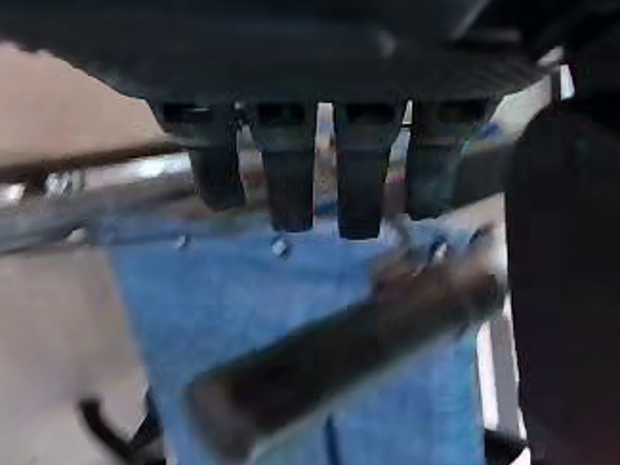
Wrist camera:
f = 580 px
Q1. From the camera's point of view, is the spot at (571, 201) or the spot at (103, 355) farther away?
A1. spot at (103, 355)

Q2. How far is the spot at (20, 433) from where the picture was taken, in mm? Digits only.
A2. 770

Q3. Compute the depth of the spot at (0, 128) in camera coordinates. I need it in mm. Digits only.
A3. 726

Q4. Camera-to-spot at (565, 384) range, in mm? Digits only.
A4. 63

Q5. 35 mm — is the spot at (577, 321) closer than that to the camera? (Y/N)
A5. N

